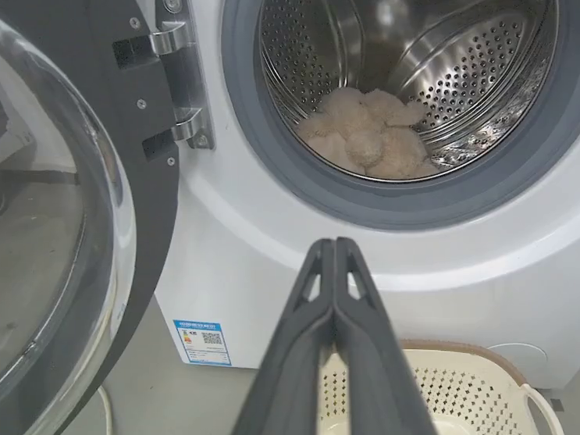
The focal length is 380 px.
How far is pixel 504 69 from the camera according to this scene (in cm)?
64.9

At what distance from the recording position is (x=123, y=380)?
0.652 metres

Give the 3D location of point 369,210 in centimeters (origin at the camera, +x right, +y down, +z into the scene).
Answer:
(8.7, -0.8, 42.0)

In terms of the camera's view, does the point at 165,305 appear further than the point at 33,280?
Yes

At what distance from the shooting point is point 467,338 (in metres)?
0.485

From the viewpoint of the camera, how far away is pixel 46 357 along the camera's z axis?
0.290 m

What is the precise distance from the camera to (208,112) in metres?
0.380

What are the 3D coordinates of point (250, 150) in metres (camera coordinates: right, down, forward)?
(-0.041, -0.069, 0.403)

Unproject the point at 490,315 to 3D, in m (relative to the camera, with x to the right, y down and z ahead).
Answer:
(0.253, 0.125, 0.452)

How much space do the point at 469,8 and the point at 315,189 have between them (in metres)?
0.467

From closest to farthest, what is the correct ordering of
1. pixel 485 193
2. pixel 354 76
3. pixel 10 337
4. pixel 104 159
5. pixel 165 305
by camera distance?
pixel 104 159 → pixel 10 337 → pixel 485 193 → pixel 165 305 → pixel 354 76

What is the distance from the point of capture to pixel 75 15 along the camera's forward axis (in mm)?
255

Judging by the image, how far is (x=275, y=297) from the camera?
0.498 meters

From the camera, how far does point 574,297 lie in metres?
0.411

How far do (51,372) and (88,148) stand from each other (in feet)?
0.515

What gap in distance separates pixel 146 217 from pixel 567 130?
0.389 metres

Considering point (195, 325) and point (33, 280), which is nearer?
point (33, 280)

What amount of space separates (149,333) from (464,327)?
54.3cm

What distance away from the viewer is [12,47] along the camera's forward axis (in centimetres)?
18.3

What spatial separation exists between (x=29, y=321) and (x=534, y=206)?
1.529 ft

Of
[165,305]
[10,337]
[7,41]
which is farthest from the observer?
[165,305]

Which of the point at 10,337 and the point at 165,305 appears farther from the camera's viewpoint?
the point at 165,305

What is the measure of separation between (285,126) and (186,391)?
1.489 ft
